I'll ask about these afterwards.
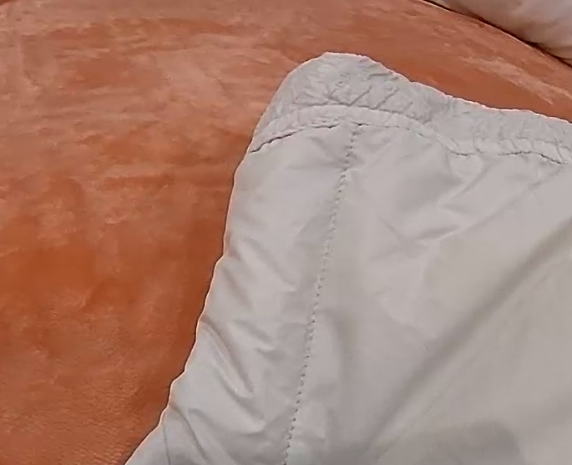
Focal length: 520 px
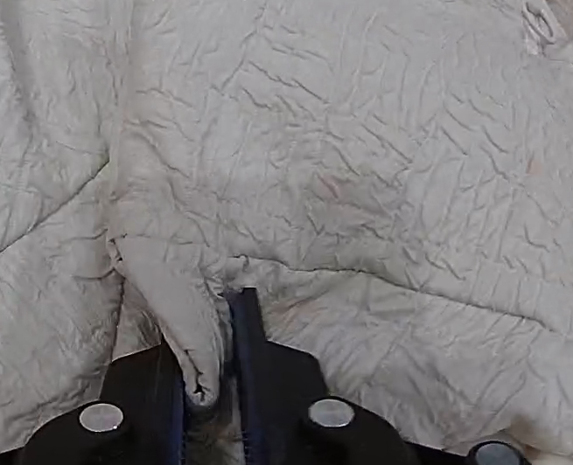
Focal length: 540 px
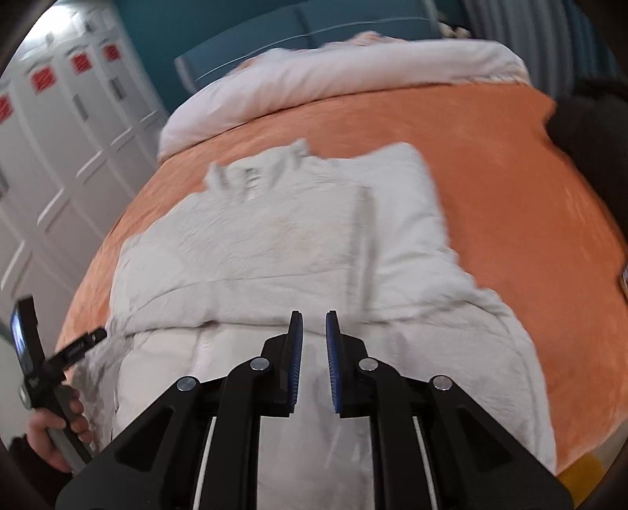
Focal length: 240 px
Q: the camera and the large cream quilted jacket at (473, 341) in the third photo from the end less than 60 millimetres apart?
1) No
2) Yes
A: 1)
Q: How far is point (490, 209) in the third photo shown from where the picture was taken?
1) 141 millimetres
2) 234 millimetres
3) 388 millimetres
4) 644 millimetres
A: 2)
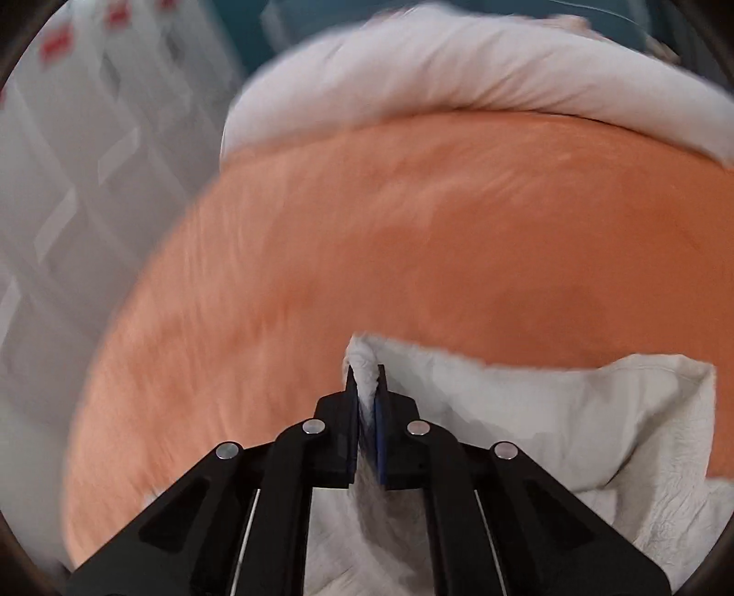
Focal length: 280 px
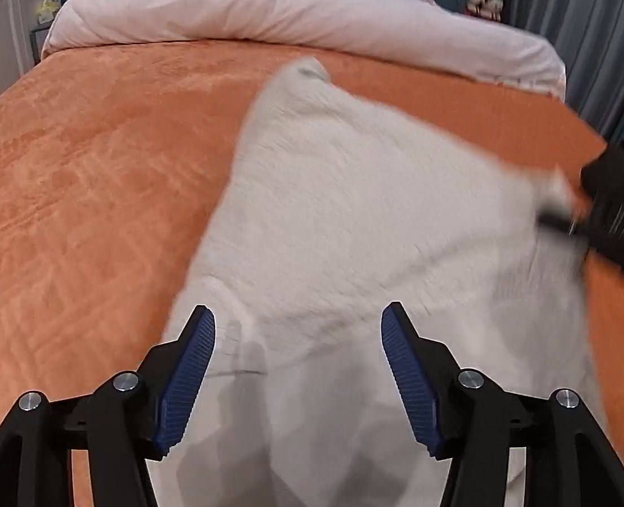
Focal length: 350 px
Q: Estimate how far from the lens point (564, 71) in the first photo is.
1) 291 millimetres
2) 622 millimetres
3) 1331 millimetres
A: 2)
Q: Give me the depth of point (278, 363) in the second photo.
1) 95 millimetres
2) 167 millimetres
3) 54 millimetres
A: 1)
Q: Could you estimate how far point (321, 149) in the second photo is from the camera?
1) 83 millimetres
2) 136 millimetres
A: 2)
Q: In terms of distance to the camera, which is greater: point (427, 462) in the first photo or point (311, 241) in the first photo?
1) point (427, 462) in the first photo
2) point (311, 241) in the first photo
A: 2)
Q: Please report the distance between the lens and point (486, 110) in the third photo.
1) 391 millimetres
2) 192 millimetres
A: 1)
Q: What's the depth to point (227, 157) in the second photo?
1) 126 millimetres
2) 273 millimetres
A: 1)
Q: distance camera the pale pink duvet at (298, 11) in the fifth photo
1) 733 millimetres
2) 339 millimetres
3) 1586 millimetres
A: 1)
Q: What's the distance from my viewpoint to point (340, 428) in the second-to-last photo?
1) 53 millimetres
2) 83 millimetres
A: 2)
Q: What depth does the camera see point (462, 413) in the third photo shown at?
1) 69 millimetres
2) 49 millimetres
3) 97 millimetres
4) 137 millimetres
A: 2)
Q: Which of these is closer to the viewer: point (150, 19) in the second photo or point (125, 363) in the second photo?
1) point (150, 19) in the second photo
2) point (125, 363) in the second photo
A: 2)
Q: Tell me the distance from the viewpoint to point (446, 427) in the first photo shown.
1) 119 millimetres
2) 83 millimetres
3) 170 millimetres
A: 1)
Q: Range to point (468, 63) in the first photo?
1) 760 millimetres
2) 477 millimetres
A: 2)
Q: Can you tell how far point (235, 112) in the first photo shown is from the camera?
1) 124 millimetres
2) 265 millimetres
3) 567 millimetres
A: 2)
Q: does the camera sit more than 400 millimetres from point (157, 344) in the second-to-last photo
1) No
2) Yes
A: 1)
